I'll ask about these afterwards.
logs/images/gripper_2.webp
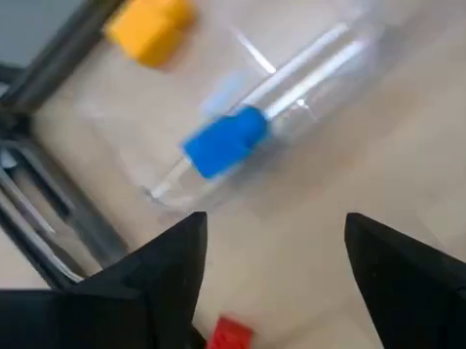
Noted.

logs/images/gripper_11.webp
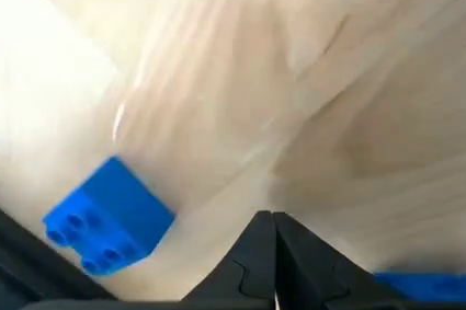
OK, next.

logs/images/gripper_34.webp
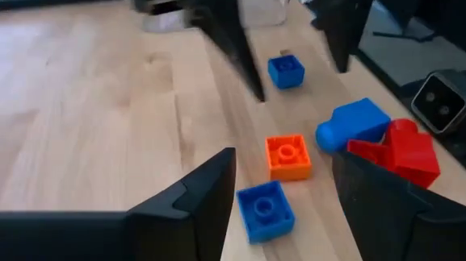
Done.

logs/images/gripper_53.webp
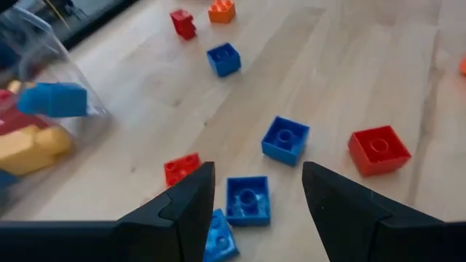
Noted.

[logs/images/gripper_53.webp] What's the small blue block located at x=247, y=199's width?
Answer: Approximately 3.2 cm.
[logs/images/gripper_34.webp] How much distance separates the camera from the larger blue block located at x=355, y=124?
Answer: Approximately 22.0 cm.
